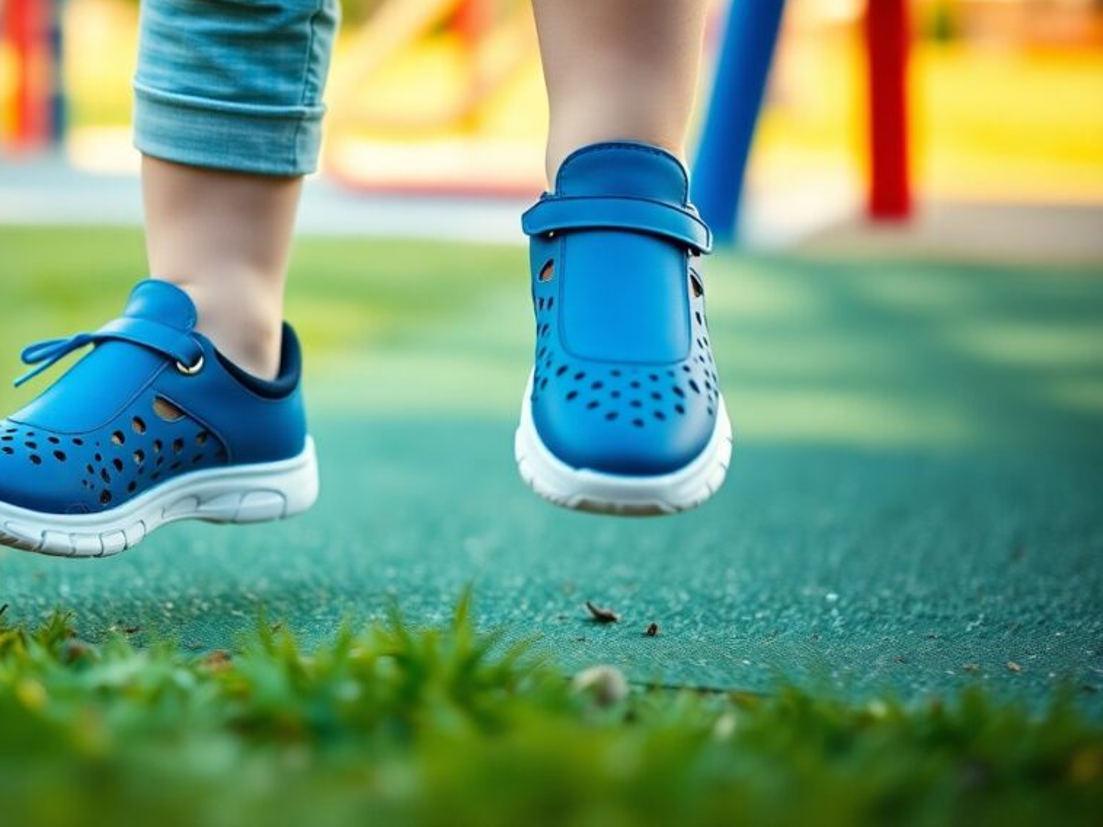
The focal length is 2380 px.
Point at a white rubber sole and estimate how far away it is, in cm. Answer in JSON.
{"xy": [130, 516], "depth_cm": 94.8}
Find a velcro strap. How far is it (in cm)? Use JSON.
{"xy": [617, 217], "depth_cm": 89.9}
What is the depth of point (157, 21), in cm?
99.6
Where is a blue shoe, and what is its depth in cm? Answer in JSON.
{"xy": [130, 441], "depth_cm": 94.9}
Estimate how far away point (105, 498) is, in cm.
93.8
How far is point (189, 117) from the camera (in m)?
0.98
